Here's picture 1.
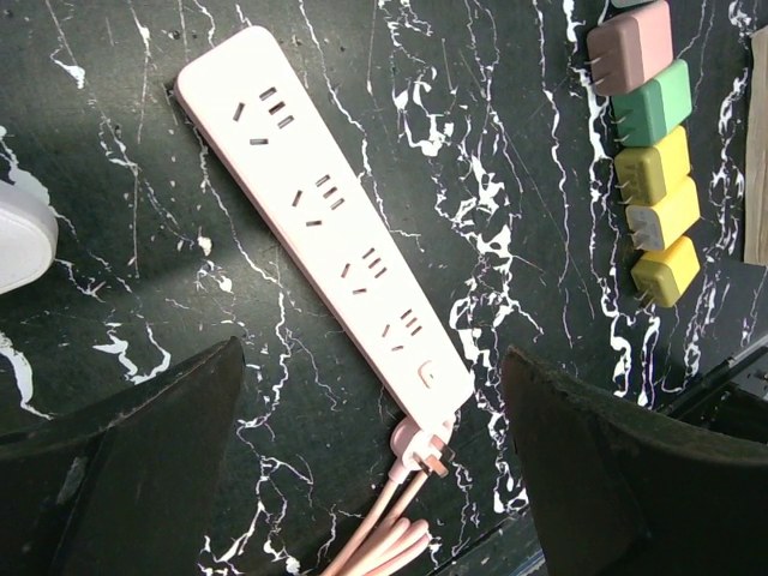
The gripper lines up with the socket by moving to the left.
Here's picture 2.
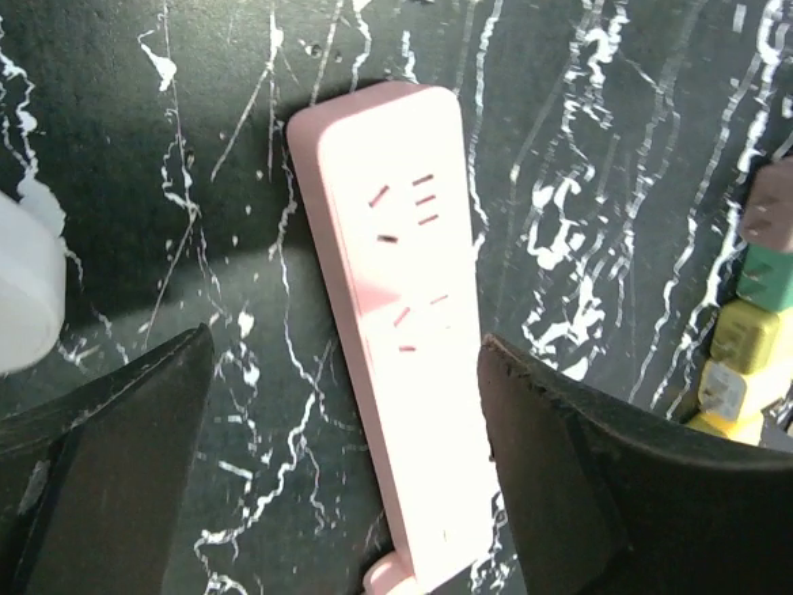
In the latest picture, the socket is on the right.
